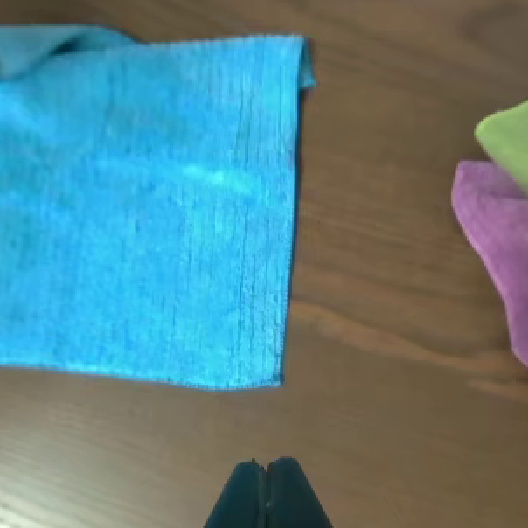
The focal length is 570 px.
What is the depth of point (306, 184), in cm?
39.3
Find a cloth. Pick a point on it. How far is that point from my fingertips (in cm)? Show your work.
Where the fingertips would meet: at (257, 502), depth ≈ 9.5 cm
Cloth: at (63, 203), depth ≈ 38.5 cm
Ahead = object depth - fingertip depth = 38.5 - 9.5 = 29.0 cm
Right of the fingertips ≈ -13.2 cm
Down from the fingertips ≈ -9.7 cm
Total distance = √(ahead² + right² + down²) = √(29.0² + (-13.2)² + (-9.7)²) = 33.3 cm
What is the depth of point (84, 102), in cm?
39.7
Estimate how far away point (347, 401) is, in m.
0.36
